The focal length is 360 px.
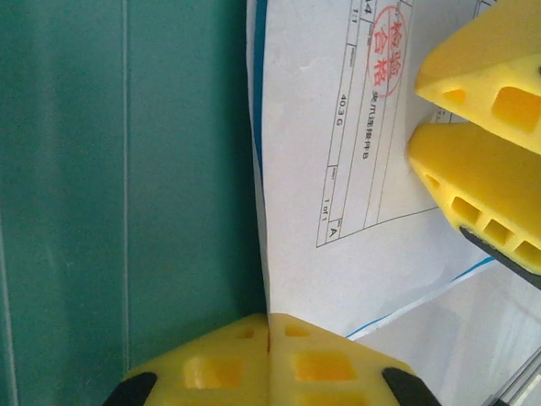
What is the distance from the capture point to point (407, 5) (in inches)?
4.17

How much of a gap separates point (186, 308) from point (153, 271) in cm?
1.4

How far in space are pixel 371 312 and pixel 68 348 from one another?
10.8 centimetres

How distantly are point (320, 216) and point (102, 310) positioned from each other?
0.060 metres

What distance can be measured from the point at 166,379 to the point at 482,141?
11.2 cm

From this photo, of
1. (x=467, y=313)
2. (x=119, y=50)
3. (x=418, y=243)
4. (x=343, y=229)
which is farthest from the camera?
(x=467, y=313)

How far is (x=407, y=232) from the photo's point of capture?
14.2 centimetres

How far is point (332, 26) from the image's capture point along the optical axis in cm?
8.6

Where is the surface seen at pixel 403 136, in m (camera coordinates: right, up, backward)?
(0.045, 0.022, -0.122)

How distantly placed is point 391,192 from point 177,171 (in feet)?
0.266

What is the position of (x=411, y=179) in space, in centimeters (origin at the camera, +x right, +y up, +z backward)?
(5.2, 0.9, -13.3)

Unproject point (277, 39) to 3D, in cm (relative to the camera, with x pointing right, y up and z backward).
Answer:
(0.1, 3.5, -7.6)

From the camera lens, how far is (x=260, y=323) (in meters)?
0.084

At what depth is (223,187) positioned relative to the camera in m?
0.081

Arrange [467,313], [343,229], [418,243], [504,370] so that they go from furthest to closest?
[504,370] > [467,313] > [418,243] > [343,229]

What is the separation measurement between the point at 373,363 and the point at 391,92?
7.9cm

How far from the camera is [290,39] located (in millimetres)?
79

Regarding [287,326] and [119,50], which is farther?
[287,326]

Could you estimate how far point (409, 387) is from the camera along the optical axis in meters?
0.059

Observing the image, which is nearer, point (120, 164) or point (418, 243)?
point (120, 164)

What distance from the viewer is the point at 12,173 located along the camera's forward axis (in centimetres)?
5.4

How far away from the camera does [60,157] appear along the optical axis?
5.8 centimetres

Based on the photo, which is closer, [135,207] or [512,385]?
[135,207]
